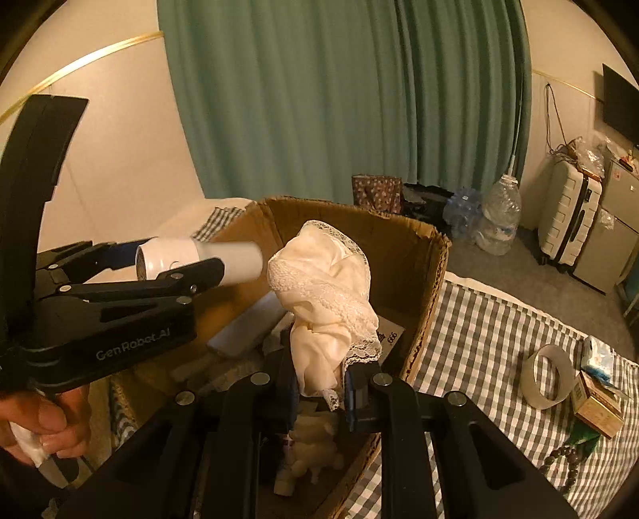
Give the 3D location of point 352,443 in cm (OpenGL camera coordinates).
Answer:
(3.0, -16.0, -18.1)

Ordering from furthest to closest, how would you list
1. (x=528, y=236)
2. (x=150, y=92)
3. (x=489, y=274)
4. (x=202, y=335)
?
(x=528, y=236) → (x=489, y=274) → (x=150, y=92) → (x=202, y=335)

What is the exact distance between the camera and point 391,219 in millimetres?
204

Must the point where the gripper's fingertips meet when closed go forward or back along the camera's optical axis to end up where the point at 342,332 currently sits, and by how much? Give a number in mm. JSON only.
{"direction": "back", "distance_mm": 32}

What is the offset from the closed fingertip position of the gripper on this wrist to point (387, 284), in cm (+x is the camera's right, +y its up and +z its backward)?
(7.2, 1.9, -13.0)

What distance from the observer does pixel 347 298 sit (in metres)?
0.105

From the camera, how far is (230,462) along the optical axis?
4.1cm

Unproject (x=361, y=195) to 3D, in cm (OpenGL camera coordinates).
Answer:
(24.5, 43.1, -140.2)

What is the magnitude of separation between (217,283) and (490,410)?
28.1cm

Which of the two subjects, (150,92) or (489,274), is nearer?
(150,92)

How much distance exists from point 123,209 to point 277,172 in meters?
0.561

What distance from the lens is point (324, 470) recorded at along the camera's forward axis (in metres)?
0.168

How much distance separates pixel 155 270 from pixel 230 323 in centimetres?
17.2

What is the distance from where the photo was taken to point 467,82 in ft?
3.341

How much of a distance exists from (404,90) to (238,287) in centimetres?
171.7

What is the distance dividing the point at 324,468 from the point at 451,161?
6.104 feet

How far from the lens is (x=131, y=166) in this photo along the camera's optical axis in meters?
0.403

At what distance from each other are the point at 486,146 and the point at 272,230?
5.427 ft

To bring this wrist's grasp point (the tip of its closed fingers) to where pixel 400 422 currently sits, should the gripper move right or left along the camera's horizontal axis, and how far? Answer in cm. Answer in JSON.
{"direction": "right", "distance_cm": 2.1}

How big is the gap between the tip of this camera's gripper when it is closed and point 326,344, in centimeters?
3.4

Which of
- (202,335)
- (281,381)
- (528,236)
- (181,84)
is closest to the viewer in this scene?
(281,381)

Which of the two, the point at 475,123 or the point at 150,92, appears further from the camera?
the point at 475,123

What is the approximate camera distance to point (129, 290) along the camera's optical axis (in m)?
0.084

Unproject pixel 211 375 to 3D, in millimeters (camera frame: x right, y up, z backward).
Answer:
(-114, -114, -225)

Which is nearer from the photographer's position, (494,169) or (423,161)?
(494,169)

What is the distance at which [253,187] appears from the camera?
31.68 inches

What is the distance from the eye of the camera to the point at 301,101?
77.8 centimetres
